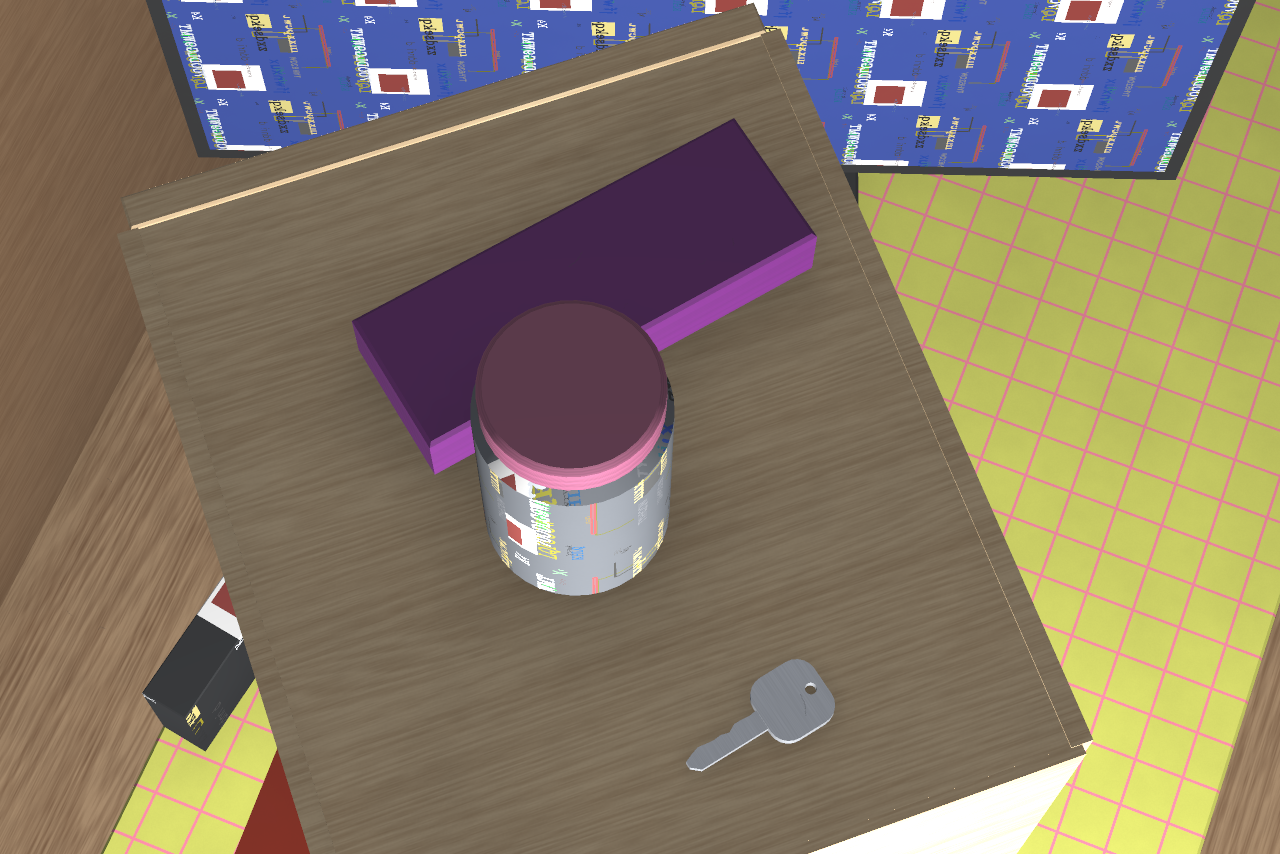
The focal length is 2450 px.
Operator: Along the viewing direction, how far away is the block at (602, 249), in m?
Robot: 0.844 m.
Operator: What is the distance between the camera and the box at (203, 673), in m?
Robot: 1.362 m.
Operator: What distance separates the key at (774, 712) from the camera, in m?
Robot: 0.808 m.
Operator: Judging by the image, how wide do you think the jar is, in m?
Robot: 0.060 m.
